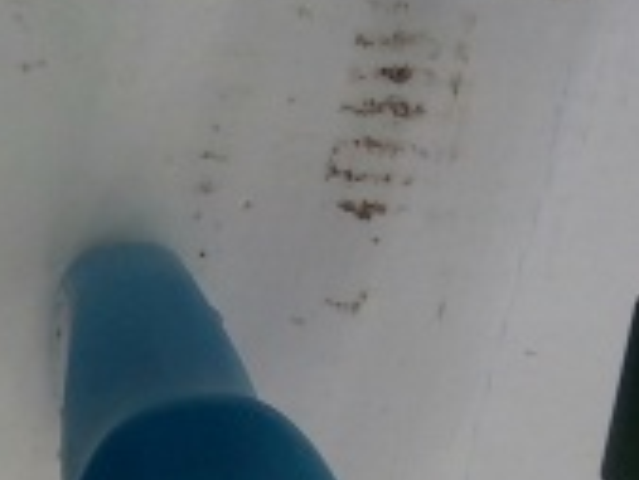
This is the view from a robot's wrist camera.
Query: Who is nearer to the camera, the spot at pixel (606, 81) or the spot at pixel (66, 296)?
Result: the spot at pixel (66, 296)
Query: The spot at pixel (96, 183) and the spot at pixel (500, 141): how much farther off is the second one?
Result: 1.7 inches
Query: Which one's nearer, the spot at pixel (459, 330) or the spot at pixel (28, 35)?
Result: the spot at pixel (28, 35)
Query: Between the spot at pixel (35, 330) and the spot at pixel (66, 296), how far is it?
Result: 0.9 inches
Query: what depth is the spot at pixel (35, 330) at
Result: 10.2 inches
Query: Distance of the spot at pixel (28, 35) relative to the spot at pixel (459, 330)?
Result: 7.1 inches
